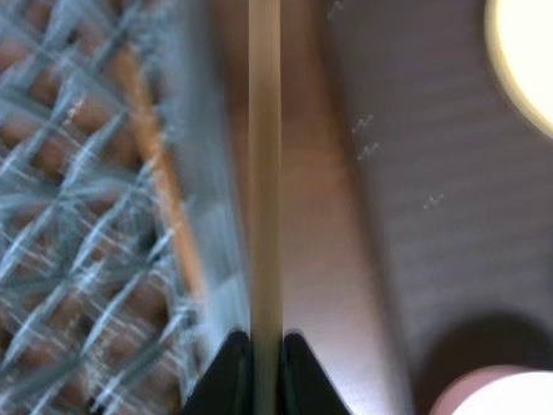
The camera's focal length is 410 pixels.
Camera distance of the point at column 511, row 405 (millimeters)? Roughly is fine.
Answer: 233
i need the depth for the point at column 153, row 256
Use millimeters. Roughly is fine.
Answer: 264
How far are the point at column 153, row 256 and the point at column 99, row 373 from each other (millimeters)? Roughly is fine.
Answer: 87
